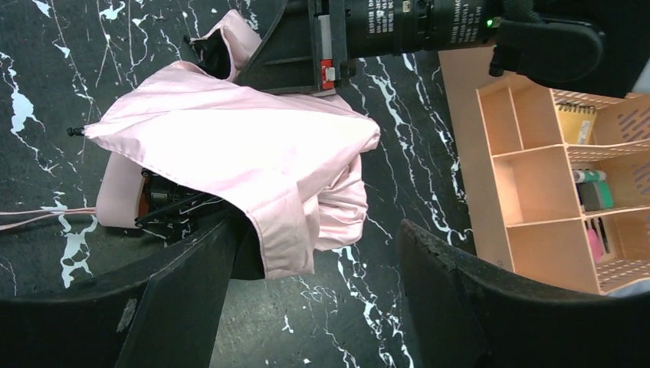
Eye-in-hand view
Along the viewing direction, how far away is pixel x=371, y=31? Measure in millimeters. 228 mm.
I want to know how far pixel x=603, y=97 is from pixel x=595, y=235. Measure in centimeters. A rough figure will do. 20 cm.
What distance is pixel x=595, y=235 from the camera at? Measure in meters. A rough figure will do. 0.48 m.
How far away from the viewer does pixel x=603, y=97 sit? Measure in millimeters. 483 mm.
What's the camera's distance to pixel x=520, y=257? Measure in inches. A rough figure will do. 15 in.
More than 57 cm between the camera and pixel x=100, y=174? Nope.
